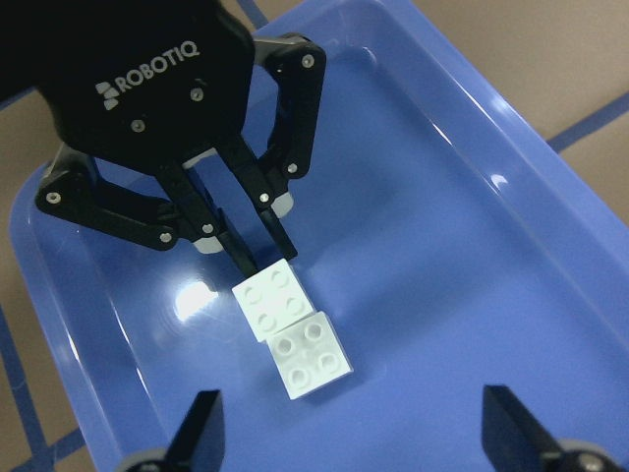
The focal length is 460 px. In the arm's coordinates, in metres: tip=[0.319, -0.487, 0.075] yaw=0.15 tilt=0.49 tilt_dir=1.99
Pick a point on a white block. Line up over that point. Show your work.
White block: at (307, 351)
Going straight down, the gripper lands at: (361, 402)
Gap right in the image ~ -0.024 m
Gap up in the image ~ 0.023 m
Image right, in the arm's axes = (cos(yaw), sin(yaw)) = (cos(0.15), sin(0.15)) = (0.989, 0.149)
Image up, in the arm's axes = (-sin(yaw), cos(yaw)) = (-0.149, 0.989)
Move = gap right * image right + gap up * image up = -0.024 * (0.989, 0.149) + 0.023 * (-0.149, 0.989) = (-0.027, 0.019) m
Goal = tip + move = (0.319, -0.487) + (-0.027, 0.019) = (0.292, -0.468) m
Length of the move = sqrt((-0.027)**2 + 0.019**2) = 0.033 m
Lined up already (within 0.02 m)? 0.033 >= 0.02, so no
